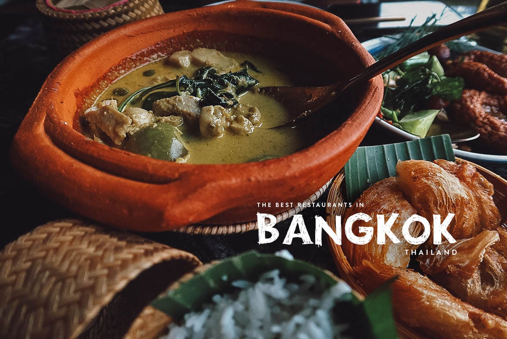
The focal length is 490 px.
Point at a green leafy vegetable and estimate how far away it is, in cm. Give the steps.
Pixel: (199, 88)
Endpoints: (119, 106), (257, 81)
Size in pixels = sqrt((257 - 119)^2 + (106 - 81)^2) = 140 px
Physical size: about 9.9 cm
Depth = focal length * physical size / size in pixels = 490 * 9.9 / 140 = 34.6 cm
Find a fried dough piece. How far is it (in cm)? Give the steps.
Pixel: (384, 206)
Endpoints: (377, 262), (388, 177)
Size in pixels = sqrt((388 - 377)^2 + (262 - 177)^2) = 86 px
Physical size: about 4.7 cm
Depth = focal length * physical size / size in pixels = 490 * 4.7 / 86 = 26.8 cm
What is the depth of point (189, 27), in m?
0.360
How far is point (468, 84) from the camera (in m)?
0.402
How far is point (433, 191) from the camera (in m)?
0.276
